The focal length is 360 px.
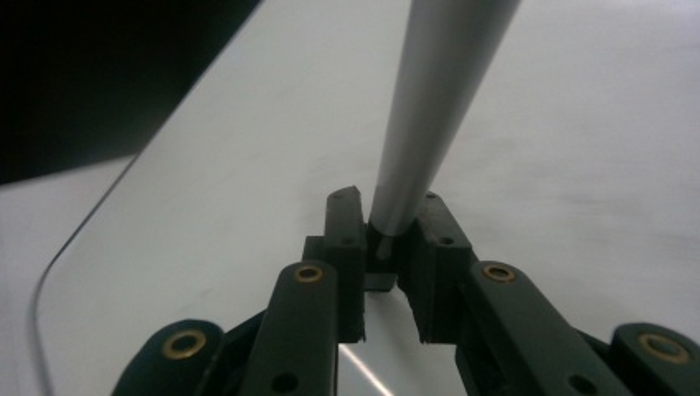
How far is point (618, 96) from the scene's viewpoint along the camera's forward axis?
4.35 inches

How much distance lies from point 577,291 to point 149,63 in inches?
10.88

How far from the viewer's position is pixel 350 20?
186 millimetres

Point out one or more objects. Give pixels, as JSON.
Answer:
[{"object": "slim grey pen-like rod", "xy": [438, 99]}]

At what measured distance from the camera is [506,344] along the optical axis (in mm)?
54

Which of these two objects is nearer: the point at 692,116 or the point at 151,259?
the point at 692,116

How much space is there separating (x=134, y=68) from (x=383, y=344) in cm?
25.3

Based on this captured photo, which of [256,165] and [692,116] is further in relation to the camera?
[256,165]

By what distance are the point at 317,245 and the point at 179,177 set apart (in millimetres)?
142

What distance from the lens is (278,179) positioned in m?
0.162

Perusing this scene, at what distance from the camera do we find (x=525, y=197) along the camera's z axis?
0.111 m

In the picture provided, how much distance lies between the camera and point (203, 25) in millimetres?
229

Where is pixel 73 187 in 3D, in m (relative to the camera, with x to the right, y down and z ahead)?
(-0.282, -0.011, 0.363)

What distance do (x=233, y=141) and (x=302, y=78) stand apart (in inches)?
1.93

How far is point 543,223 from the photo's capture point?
0.105 m

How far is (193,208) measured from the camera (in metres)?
0.180

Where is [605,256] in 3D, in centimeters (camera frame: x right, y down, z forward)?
(6.8, 1.6, 9.5)
